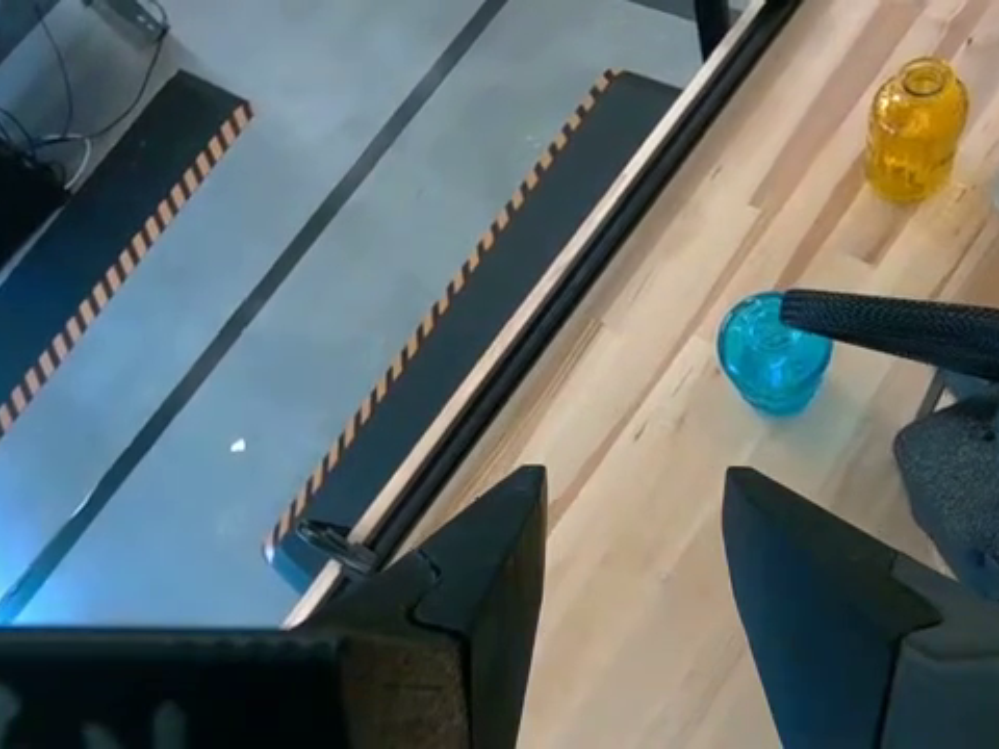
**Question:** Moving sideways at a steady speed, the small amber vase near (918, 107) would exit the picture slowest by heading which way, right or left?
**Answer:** left

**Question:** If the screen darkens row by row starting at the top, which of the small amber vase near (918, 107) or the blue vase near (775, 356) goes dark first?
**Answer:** the small amber vase

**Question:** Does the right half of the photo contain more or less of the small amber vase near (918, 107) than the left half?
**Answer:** more

